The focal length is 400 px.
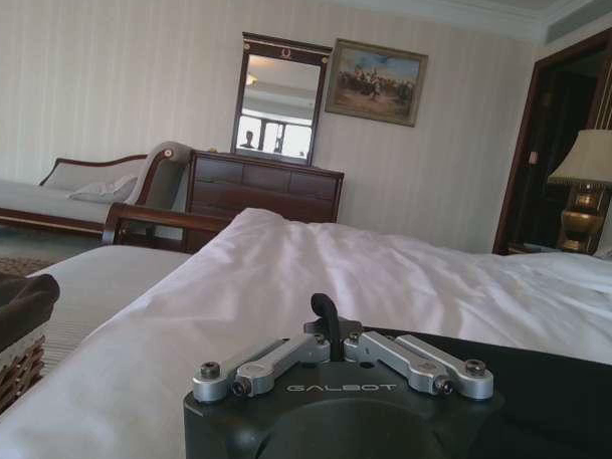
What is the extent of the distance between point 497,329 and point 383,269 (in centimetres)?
28.6

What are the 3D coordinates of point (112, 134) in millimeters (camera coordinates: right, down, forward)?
(-1639, -806, 3365)

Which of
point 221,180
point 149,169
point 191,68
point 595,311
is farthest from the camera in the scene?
point 191,68

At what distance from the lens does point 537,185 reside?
342.9cm

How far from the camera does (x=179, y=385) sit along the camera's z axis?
10.20 inches

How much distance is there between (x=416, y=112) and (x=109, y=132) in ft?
8.663

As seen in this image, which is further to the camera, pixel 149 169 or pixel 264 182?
pixel 264 182

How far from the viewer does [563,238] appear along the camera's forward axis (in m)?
2.458

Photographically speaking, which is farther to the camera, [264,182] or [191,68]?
[191,68]

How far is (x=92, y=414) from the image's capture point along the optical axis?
20.8 centimetres

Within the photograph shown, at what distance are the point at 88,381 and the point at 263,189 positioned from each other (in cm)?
281.4

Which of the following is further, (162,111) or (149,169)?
(162,111)

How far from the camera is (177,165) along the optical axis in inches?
117.97

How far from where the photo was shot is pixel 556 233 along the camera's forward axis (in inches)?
134.84

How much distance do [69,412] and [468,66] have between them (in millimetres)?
3903

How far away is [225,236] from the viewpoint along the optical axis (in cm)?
90.6

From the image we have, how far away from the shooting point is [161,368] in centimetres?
27.2

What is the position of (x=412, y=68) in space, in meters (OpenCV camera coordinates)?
(0.917, -1.383, 3.427)

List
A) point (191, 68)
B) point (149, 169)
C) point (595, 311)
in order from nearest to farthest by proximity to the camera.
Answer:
point (595, 311) < point (149, 169) < point (191, 68)

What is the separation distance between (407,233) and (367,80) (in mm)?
1389

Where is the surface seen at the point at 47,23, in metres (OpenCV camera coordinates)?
(-2.081, -1.661, 3.222)

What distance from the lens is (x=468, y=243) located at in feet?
12.021

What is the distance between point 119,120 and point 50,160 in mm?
673
